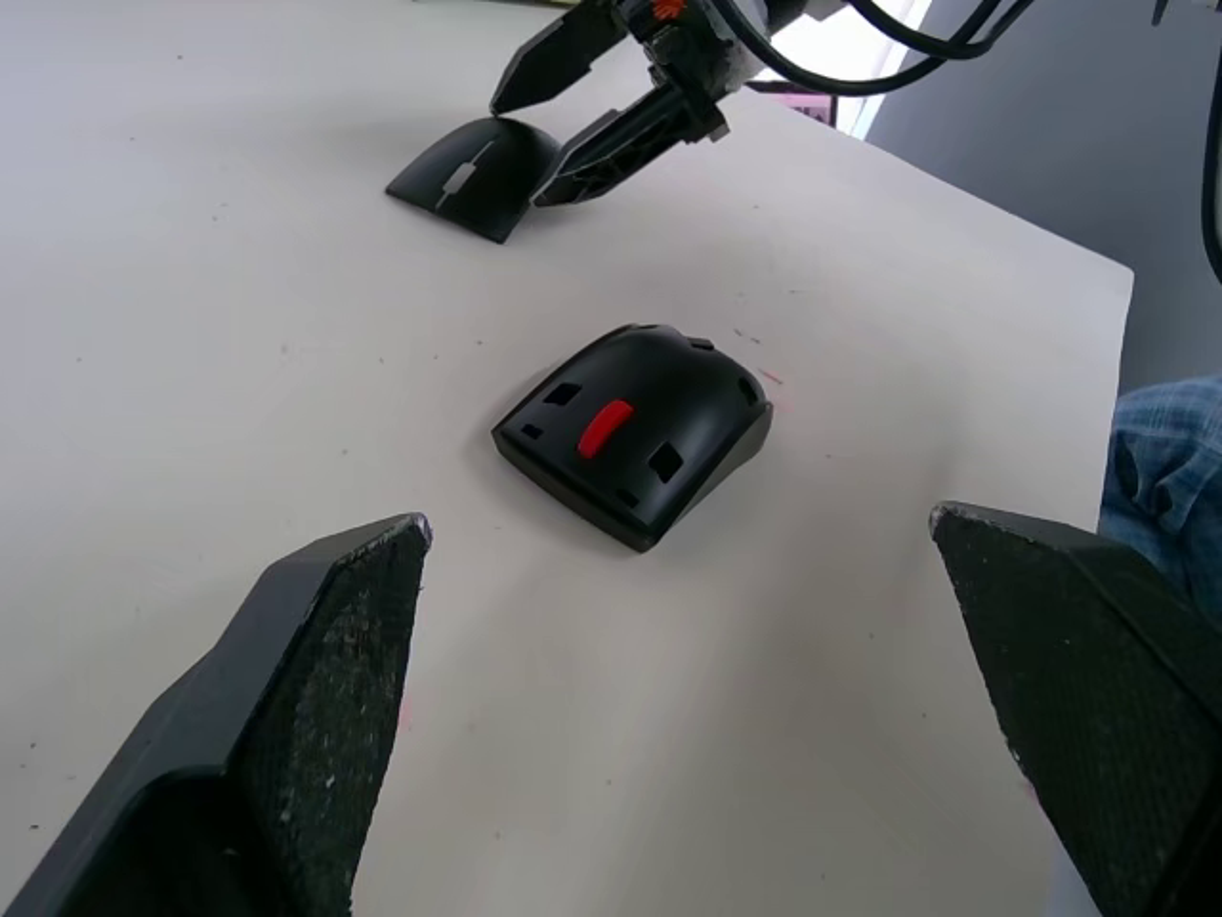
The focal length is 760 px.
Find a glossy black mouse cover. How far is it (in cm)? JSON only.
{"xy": [652, 415], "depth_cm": 20.7}
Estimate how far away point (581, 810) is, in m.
0.146
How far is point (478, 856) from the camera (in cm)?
13.4
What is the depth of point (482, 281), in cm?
28.4
